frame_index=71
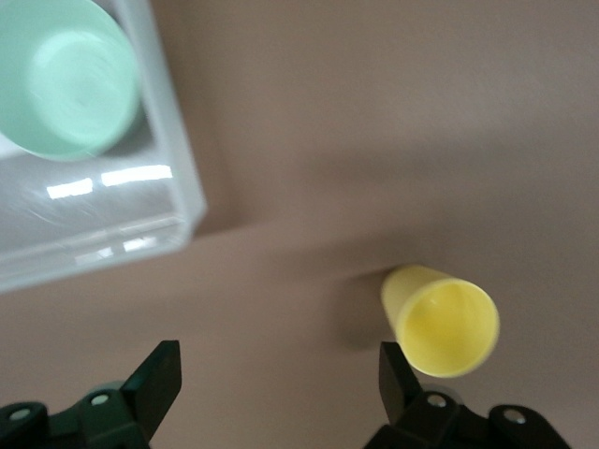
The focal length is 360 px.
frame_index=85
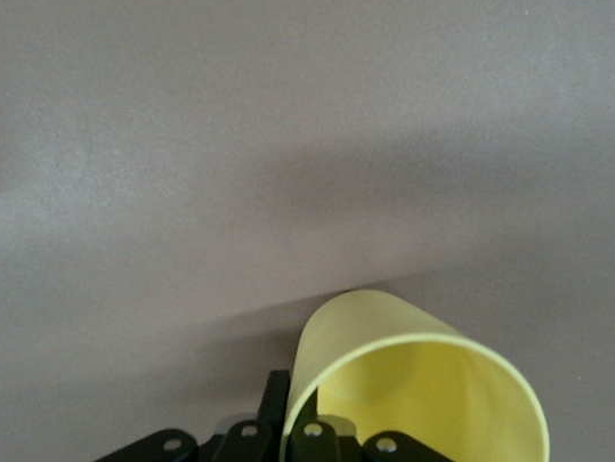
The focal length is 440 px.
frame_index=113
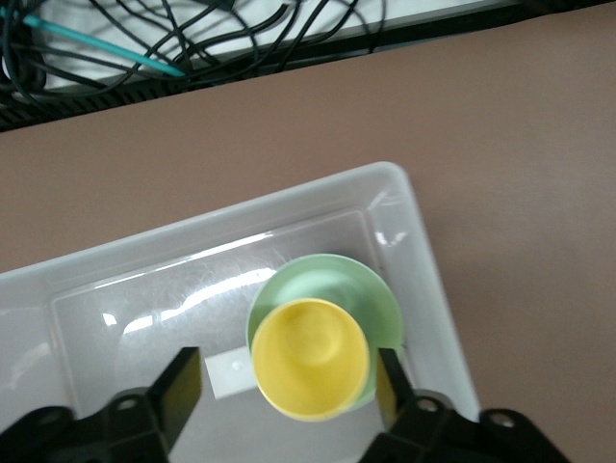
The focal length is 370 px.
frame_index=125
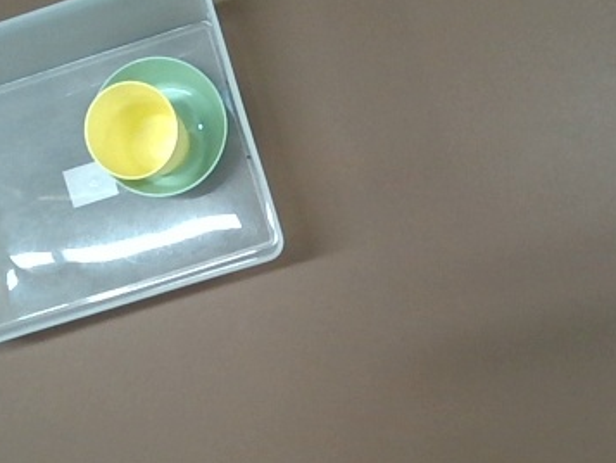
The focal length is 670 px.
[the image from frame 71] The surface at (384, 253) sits 34 centimeters from the camera.
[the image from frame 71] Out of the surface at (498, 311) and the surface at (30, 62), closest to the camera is the surface at (30, 62).
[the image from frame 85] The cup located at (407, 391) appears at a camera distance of 19 centimeters.
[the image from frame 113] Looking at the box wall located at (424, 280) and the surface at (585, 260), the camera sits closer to the box wall located at (424, 280).
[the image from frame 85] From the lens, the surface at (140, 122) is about 18 centimeters away.
